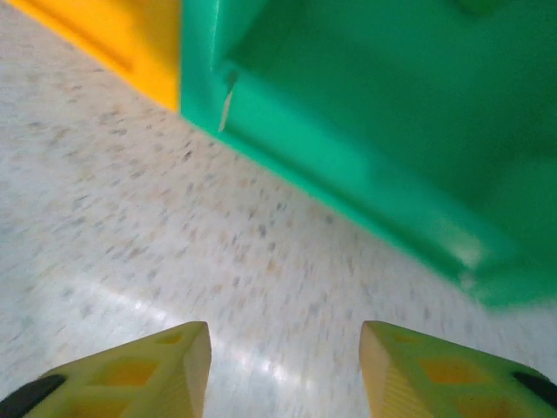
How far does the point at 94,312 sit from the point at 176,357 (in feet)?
0.372

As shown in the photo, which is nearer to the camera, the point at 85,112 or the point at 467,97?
the point at 467,97

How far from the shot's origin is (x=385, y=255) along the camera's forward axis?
142 mm

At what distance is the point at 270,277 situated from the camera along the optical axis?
0.487 feet

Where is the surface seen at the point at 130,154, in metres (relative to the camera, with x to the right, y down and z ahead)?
(-0.065, -0.025, 0.149)

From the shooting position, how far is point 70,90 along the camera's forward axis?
148 mm

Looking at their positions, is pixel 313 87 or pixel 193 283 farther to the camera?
pixel 193 283

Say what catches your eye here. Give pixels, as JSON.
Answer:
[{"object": "green bin", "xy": [365, 131]}]

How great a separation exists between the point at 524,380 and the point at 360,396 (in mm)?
104

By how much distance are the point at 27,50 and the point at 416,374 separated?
0.190 m

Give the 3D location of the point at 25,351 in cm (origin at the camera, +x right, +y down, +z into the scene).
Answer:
(-12.5, 6.9, 16.6)

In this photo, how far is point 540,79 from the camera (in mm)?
121

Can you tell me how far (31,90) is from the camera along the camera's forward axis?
0.493 ft

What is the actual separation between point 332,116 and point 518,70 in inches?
2.69

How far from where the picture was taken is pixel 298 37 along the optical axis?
12.9cm

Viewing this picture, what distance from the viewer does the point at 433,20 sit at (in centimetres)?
12.4

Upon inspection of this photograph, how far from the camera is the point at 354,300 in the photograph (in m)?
0.145
